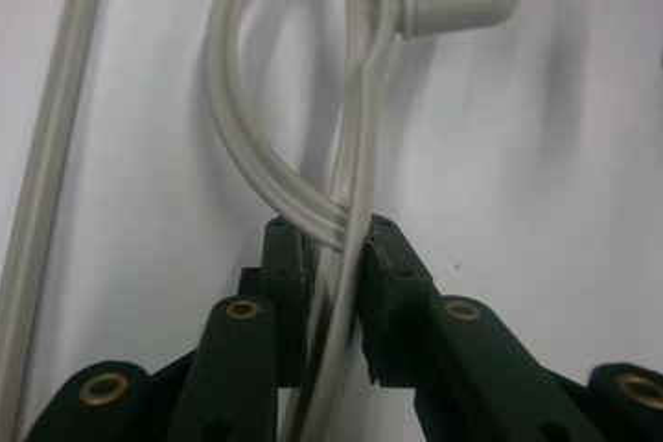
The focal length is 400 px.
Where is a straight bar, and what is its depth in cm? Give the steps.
Location: (41, 205)
Endpoints: (14, 217), (52, 225)
Size in pixels = √((52 − 14)² + (225 − 217)²) = 39 px
True size ≈ 1.1 cm
Depth = focal length × true size ÷ size in pixels = 400 × 1.1 ÷ 39 = 11.3 cm
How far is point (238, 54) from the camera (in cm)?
12.4
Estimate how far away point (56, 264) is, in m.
0.117
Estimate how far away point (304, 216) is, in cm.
9.9
